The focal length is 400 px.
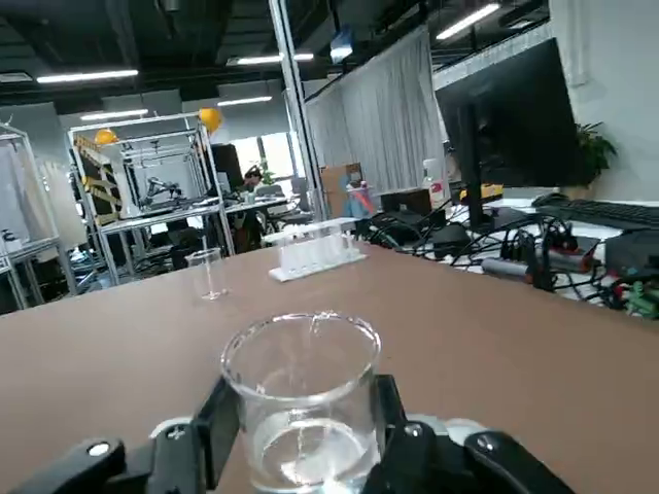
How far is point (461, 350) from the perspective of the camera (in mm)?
461

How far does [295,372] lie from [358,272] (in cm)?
69.9

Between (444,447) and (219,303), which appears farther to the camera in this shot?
(219,303)

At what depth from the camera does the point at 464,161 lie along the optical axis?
1111 millimetres

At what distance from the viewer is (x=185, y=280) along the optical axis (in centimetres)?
110.4

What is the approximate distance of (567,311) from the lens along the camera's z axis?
505 mm

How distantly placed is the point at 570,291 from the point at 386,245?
0.518 m

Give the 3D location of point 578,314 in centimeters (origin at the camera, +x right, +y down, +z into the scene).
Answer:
(30.9, 8.2, 49.4)

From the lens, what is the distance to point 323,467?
0.140 meters

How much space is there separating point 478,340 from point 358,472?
37.3 cm

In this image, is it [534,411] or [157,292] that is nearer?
[534,411]

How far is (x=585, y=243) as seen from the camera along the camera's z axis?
0.667 meters

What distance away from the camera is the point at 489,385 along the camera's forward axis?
15.17 inches

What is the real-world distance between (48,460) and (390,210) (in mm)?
1042

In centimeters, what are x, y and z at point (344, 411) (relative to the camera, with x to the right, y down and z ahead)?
(0.5, 5.7, 13.8)

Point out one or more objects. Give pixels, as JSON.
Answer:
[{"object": "small beaker", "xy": [301, 402]}]

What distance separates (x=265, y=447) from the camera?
140 mm

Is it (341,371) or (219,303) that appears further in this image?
(219,303)
